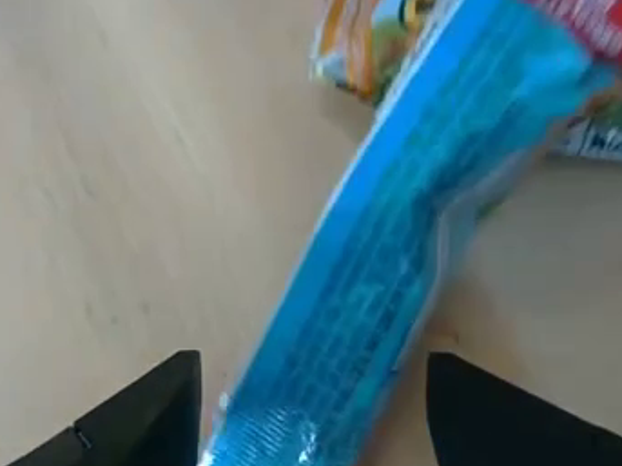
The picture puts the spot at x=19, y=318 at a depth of 134 mm.
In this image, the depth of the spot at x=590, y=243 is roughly 124 mm.
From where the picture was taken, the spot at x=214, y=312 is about 130 mm away.
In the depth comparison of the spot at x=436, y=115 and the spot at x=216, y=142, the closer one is the spot at x=436, y=115.
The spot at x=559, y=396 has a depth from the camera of 121 mm.
